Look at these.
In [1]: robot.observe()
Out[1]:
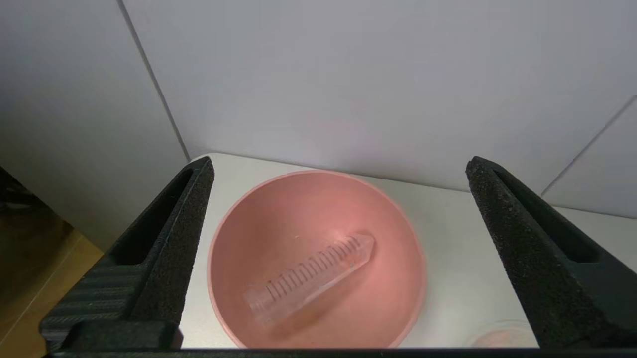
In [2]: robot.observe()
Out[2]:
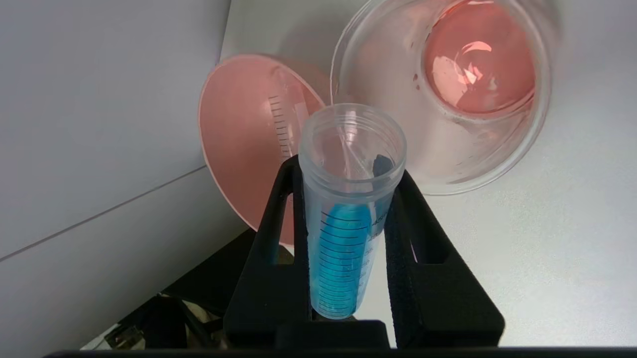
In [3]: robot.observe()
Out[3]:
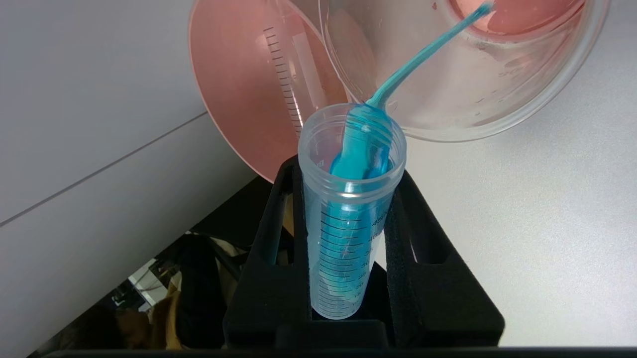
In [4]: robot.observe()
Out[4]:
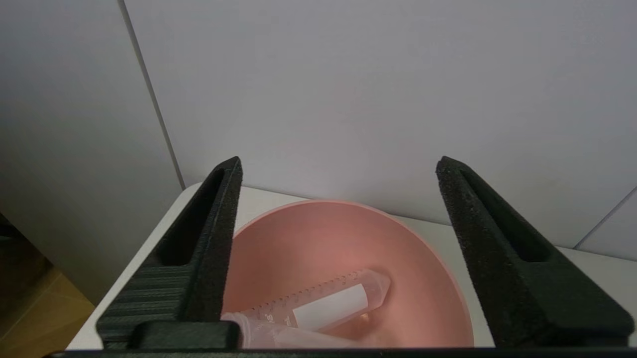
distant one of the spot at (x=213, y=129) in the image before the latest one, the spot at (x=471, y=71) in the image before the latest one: spot at (x=213, y=129) in the image before the latest one
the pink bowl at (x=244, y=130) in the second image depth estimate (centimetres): 28.8
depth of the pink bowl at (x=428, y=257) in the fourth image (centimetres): 20.2
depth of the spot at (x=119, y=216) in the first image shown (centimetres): 59.6
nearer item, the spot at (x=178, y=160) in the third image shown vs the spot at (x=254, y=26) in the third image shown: spot at (x=254, y=26) in the third image shown
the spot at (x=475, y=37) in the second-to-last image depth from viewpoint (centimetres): 18.3
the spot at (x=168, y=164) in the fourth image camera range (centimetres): 34.0
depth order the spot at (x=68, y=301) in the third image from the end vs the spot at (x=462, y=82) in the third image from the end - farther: spot at (x=68, y=301) in the third image from the end
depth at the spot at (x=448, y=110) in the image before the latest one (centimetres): 22.2
